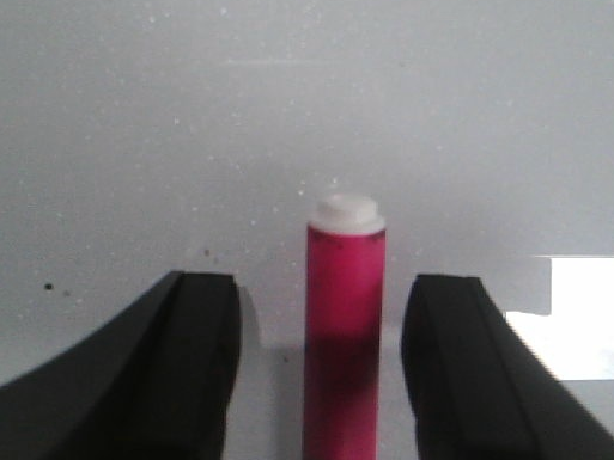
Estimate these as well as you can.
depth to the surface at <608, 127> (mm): 120
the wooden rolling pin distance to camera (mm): no wooden rolling pin visible
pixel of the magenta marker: <345, 332>
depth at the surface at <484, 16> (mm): 116
